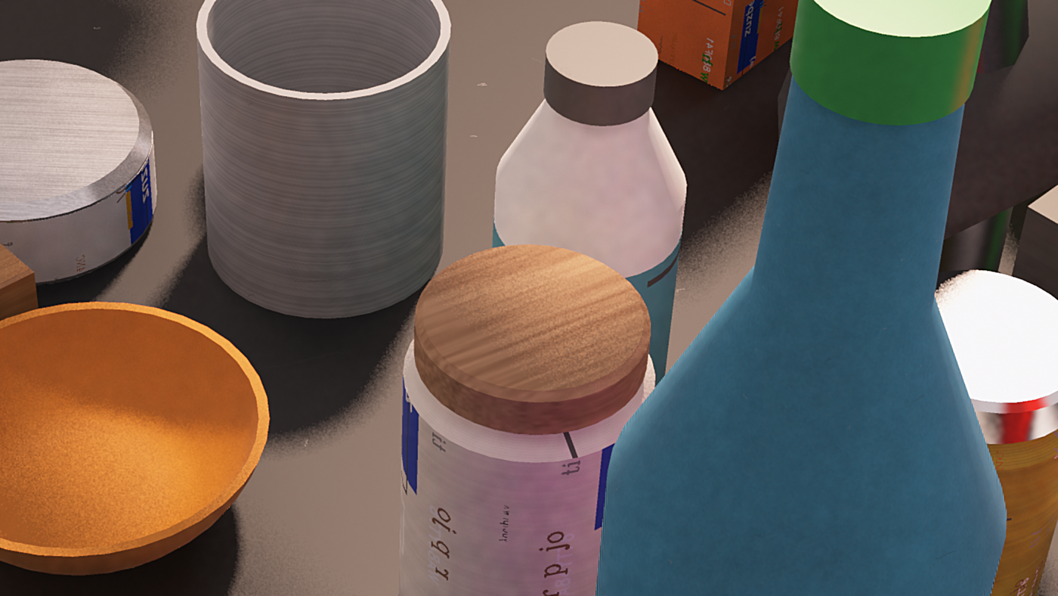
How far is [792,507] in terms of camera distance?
418 mm

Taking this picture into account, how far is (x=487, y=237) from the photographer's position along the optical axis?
0.800 meters

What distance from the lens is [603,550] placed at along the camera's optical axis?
1.507 ft

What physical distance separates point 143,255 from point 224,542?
0.133m

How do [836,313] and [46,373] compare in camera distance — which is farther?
[46,373]

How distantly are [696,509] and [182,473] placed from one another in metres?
0.306

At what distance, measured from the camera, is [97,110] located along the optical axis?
0.785 metres

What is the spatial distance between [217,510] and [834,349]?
0.947 feet

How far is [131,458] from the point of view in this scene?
27.85 inches

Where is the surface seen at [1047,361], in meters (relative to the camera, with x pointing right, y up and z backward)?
(0.135, -0.017, -0.623)

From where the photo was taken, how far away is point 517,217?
65.3 centimetres

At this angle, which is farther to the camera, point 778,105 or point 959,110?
point 778,105

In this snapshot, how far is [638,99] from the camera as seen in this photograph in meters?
0.634

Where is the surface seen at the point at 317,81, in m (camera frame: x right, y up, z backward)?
(-0.071, 0.072, -0.796)

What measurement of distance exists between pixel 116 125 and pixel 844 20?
44.8 centimetres

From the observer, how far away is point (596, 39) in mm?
643

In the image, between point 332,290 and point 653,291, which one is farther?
point 332,290
